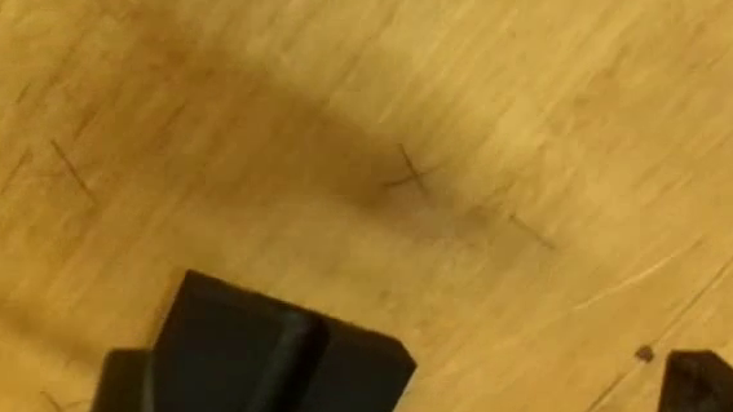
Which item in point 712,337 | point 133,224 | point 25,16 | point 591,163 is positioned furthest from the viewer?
point 712,337

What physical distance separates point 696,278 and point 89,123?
173mm

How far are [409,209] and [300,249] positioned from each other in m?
0.030

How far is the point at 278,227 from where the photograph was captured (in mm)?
242

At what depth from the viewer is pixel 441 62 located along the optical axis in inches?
9.42

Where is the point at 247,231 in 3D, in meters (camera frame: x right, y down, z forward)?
(-0.031, 0.007, 0.240)

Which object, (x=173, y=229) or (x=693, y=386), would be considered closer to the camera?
(x=693, y=386)

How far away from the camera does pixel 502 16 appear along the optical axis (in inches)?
9.44

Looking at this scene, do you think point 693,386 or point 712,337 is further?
point 712,337

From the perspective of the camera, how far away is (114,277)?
23.4 centimetres

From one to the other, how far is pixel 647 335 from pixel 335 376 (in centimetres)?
9.4

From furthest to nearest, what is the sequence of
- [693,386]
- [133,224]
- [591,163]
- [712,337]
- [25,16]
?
[712,337] > [591,163] > [133,224] > [25,16] > [693,386]

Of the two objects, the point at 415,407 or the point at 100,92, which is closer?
the point at 100,92

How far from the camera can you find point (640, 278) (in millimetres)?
276

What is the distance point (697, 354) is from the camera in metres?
0.163

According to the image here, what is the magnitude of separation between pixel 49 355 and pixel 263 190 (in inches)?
2.77

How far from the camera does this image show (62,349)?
236 mm

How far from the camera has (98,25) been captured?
21.3 cm

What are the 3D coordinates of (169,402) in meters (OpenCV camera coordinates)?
(-0.051, 0.051, 0.241)

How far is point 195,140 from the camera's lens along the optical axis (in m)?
0.229

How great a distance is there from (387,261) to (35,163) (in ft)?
0.309

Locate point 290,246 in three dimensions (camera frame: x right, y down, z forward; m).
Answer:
(-0.020, 0.010, 0.244)

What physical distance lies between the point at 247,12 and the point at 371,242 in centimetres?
6.8
